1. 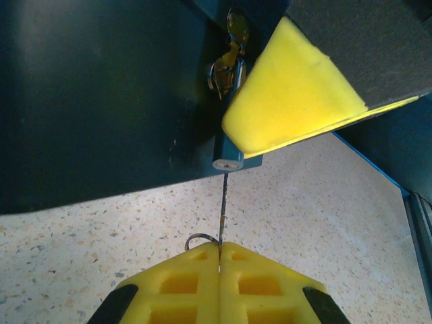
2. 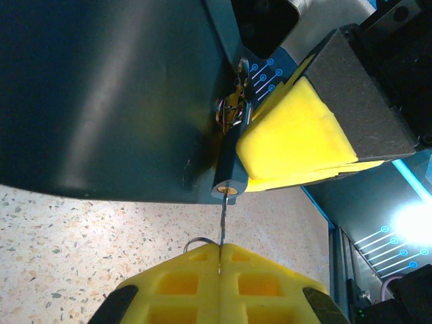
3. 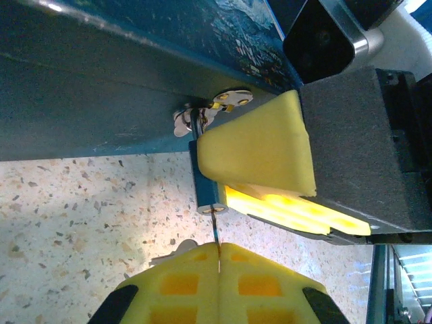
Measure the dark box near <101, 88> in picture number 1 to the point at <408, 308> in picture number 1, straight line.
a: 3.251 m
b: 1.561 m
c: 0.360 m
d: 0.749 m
c

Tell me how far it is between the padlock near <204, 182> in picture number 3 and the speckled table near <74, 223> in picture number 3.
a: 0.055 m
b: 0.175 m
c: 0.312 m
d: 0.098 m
a

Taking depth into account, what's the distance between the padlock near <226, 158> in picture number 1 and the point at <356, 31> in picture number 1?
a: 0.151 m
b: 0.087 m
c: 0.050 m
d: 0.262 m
c

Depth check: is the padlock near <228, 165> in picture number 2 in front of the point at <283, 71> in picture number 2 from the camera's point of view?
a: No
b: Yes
b

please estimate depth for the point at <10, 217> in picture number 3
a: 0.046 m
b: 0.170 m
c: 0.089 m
c

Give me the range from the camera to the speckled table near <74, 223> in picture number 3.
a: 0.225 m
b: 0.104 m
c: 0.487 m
b

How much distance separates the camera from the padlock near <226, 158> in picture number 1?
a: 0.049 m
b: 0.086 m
b

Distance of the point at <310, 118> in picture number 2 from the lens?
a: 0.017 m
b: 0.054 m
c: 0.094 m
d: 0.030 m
c

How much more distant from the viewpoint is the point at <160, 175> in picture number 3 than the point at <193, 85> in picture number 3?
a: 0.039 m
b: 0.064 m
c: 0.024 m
b

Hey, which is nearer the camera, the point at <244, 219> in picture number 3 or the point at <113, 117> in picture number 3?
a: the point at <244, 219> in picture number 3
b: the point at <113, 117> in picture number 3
b

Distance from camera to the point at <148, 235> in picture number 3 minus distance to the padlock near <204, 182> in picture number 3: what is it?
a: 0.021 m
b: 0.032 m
b

